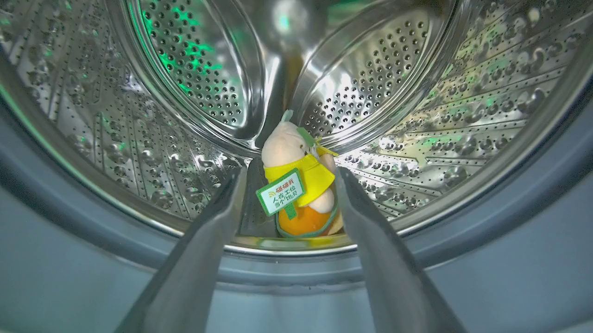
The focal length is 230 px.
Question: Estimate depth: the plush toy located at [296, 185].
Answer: About 24.1 cm

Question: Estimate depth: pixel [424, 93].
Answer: About 38.3 cm

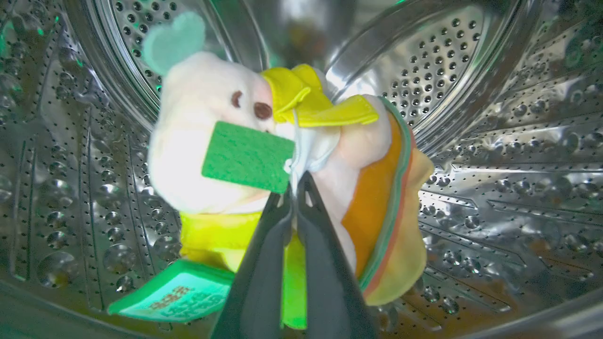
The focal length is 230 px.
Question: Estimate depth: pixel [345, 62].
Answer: About 31.2 cm

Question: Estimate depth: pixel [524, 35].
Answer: About 26.1 cm

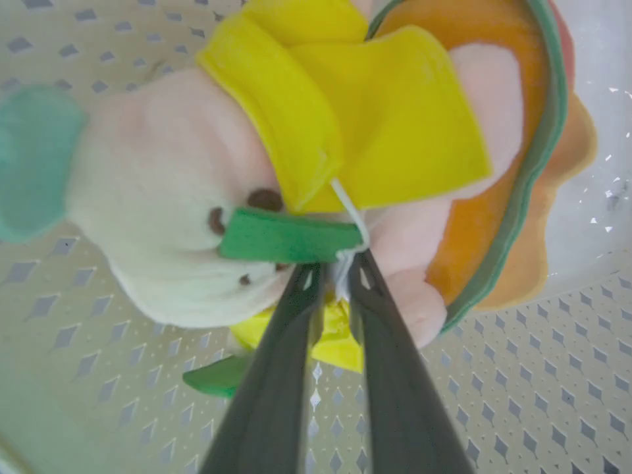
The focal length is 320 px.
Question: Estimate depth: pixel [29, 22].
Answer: About 9.3 cm

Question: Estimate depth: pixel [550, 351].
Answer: About 16.6 cm

